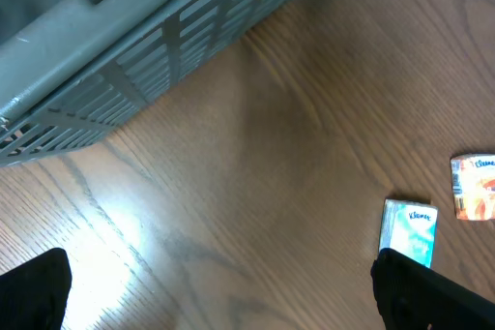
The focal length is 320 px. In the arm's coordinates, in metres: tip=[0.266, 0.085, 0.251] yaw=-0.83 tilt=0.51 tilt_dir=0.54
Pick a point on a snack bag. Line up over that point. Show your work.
Snack bag: at (480, 169)
Spot straight below the gripper: (191, 196)
Error right in the picture: about 0.326 m
Error up in the picture: about 0.032 m
Picture right, in the arm's axes = (cos(yaw), sin(yaw)) = (cos(-0.83), sin(-0.83)) = (0.675, -0.738)
Picture up, in the arm's axes = (-sin(yaw), cos(yaw)) = (0.738, 0.675)
Move = error right * picture right + error up * picture up = 0.326 * (0.675, -0.738) + 0.032 * (0.738, 0.675) = (0.244, -0.219) m
Goal = tip + move = (0.266, 0.085) + (0.244, -0.219) = (0.510, -0.134) m
Distance to move = sqrt(0.244^2 + (-0.219)^2) = 0.328 m
Lined up before the move (within 0.02 m)? 0.328 >= 0.02, so no
